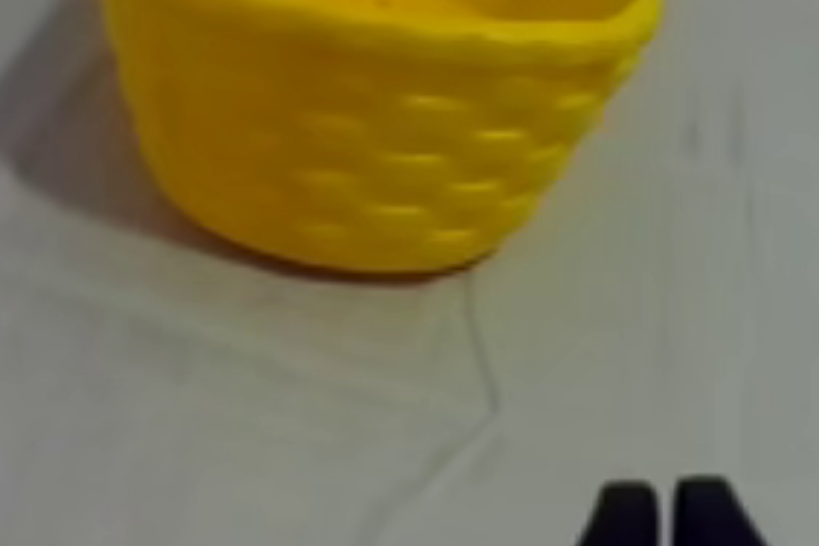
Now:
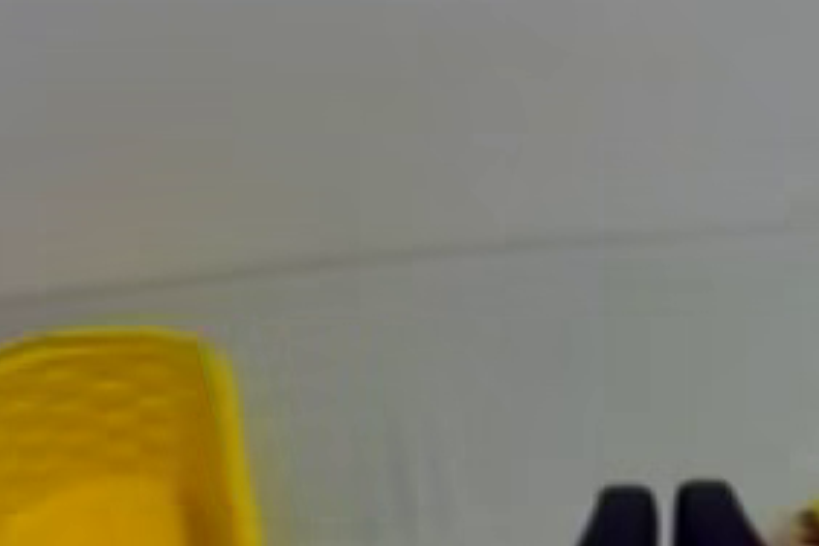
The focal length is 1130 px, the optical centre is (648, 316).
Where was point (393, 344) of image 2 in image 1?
[739, 37]
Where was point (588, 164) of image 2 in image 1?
out of view
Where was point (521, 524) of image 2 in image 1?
out of view
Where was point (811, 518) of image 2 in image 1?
out of view
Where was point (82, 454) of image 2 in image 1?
out of view
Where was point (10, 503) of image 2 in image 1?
out of view
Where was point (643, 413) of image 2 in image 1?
out of view
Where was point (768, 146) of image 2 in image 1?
out of view
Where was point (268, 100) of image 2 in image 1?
out of view
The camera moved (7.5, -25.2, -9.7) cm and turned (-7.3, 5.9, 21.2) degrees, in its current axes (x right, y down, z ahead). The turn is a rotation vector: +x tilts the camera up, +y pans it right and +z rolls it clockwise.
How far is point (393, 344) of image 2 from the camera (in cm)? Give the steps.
Match in image 1: (739, 37)
Lens distortion: small
With the camera's turn undone = (739, 37) rotated by (7.3, -5.9, -21.2) degrees = (487, -112)
Parallax in y = -112 - 344 = -456 px
Pixels from centre = -112 - 316 = -428 px
Depth = (focal length × move down - pixels from centre × move ahead) / parallax = (1130 × (-25.2) - (-428) × (-9.7)) / (-456) = (-28476 - 4151.6) / (-456) = -32627.6 / (-456) = 71.6 cm
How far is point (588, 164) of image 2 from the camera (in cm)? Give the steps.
Match in image 1: out of view, so can't triangulate
Depth by eye ≈ 74.0 cm
